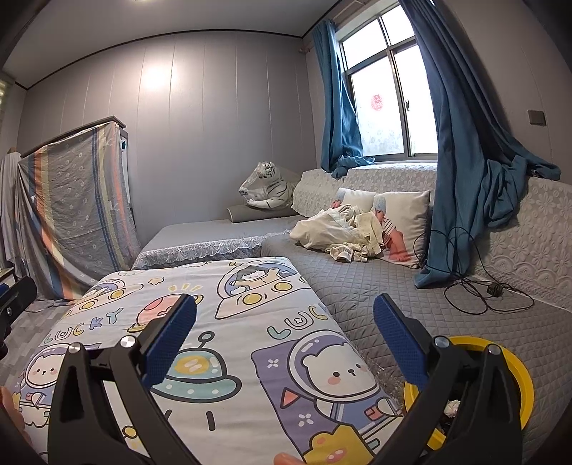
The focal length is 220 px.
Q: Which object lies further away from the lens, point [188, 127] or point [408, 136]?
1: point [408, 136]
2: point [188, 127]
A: 2: point [188, 127]
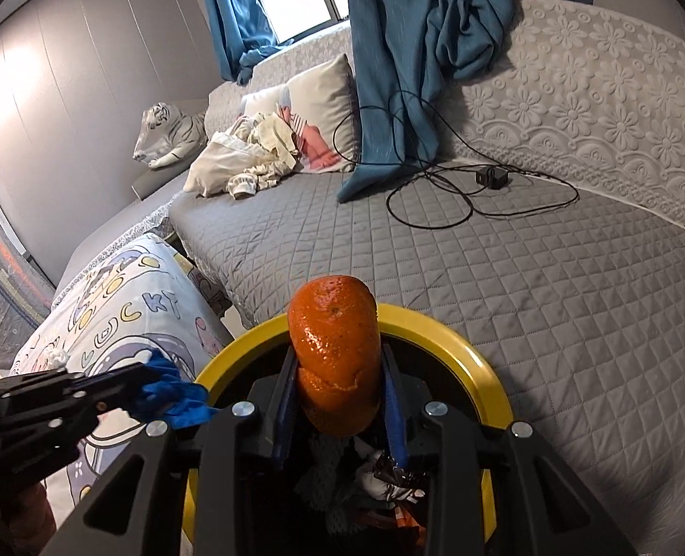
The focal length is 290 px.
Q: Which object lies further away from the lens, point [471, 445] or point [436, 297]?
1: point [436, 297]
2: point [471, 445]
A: 1: point [436, 297]
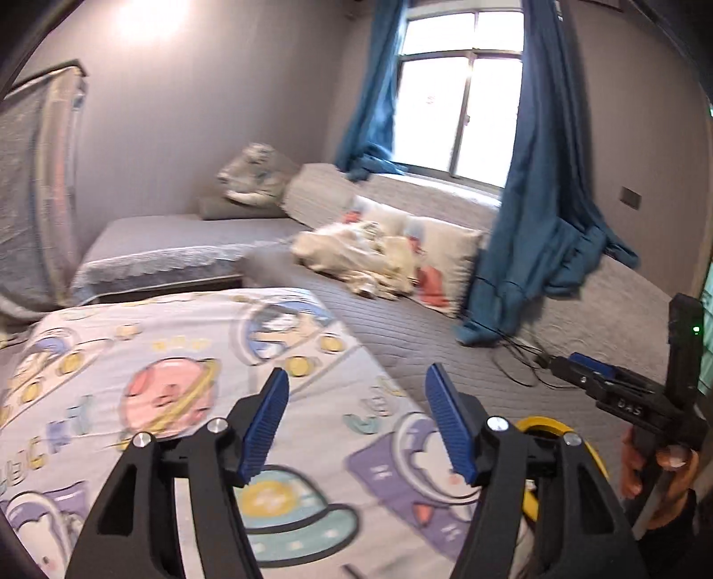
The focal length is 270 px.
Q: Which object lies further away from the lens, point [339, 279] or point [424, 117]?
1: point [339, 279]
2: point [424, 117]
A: 2: point [424, 117]
